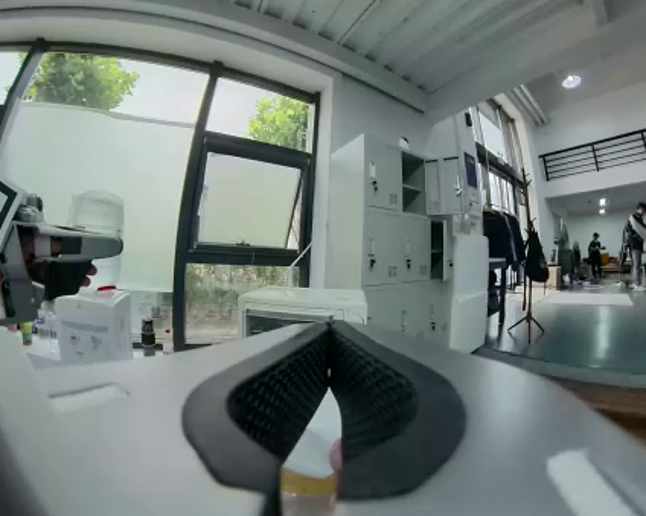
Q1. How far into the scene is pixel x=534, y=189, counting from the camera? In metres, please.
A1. 4.06

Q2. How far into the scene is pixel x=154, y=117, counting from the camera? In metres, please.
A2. 1.26

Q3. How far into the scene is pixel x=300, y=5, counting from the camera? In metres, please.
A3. 1.05

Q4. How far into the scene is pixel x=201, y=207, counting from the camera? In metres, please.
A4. 1.60

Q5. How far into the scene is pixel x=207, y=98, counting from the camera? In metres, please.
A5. 1.36

